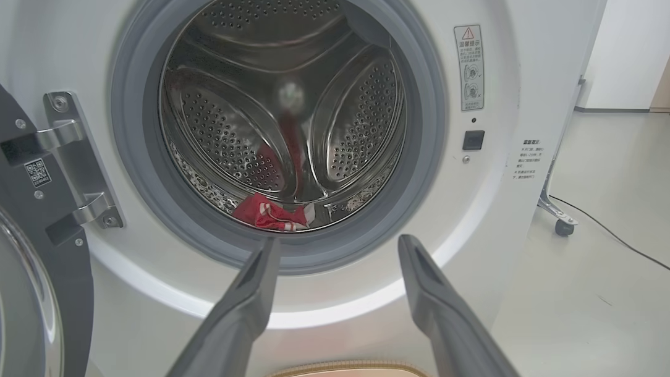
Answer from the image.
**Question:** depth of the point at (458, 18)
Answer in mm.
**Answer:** 276 mm

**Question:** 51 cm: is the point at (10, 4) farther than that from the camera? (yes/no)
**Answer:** No

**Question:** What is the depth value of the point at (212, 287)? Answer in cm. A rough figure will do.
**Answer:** 36 cm

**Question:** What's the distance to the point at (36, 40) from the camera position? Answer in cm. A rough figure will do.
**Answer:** 24 cm

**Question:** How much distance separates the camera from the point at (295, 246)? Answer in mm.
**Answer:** 369 mm

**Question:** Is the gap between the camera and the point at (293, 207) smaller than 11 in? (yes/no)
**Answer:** No

